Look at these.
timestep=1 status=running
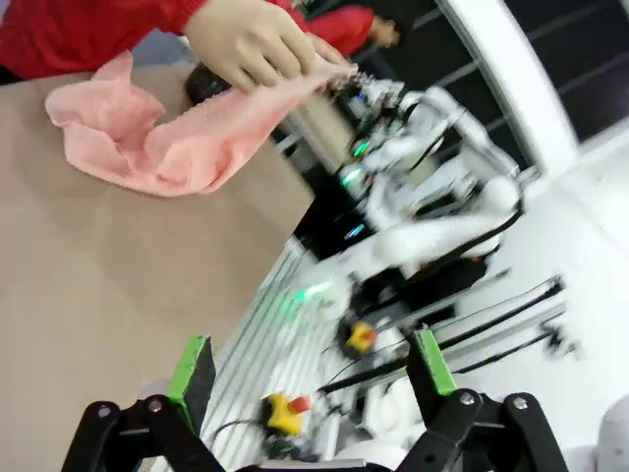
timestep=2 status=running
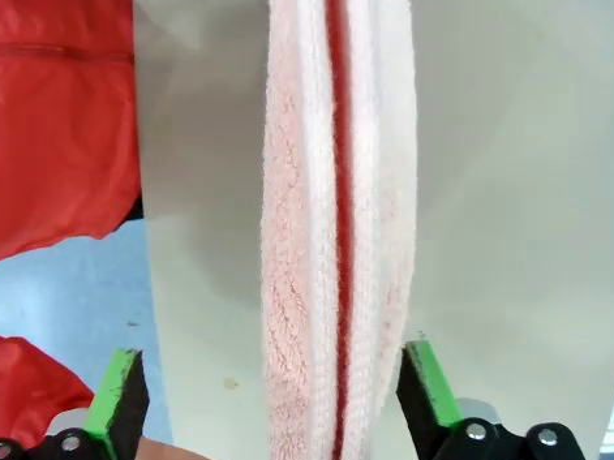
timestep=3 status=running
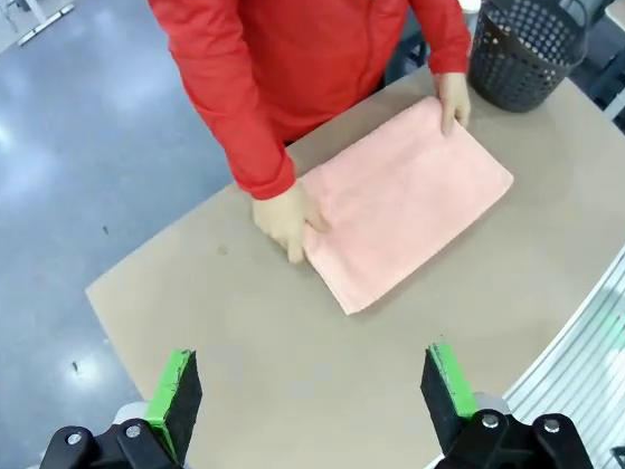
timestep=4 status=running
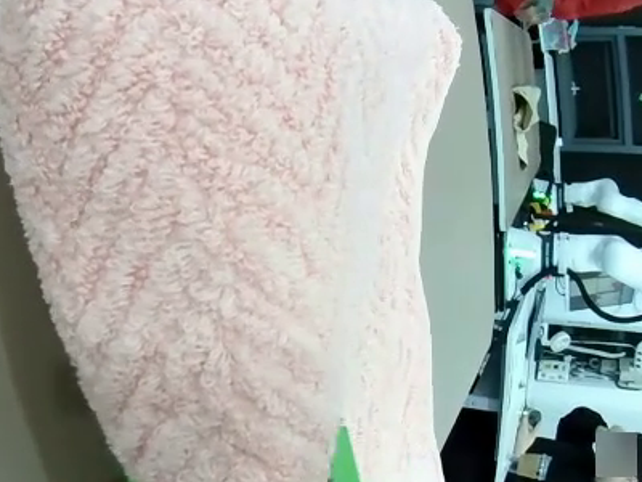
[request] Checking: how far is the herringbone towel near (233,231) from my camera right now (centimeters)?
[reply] 10
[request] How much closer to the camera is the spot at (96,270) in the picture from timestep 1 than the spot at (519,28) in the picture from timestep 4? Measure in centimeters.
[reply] 145
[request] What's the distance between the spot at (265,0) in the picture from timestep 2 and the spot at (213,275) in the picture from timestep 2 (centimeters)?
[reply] 32
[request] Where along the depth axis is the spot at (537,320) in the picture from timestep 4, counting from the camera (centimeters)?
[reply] 212
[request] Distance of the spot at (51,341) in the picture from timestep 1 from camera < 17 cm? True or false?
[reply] False
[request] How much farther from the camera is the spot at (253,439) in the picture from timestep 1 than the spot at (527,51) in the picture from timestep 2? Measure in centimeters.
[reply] 27
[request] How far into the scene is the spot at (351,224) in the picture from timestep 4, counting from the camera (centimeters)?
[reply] 11
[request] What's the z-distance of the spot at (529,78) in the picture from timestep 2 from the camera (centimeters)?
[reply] 43
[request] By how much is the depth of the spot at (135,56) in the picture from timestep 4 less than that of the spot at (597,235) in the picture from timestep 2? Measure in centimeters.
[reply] 35
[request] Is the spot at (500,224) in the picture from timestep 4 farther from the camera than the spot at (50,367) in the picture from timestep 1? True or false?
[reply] True
